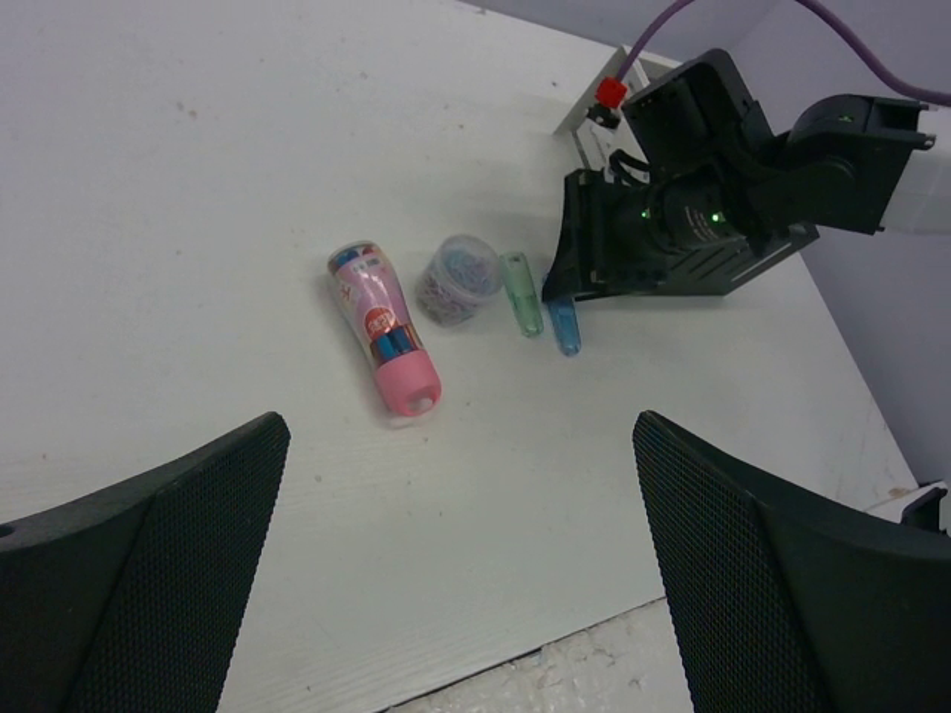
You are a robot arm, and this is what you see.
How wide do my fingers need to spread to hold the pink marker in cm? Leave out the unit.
3.9

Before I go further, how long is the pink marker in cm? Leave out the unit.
13.5

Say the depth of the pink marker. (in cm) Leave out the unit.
42.2

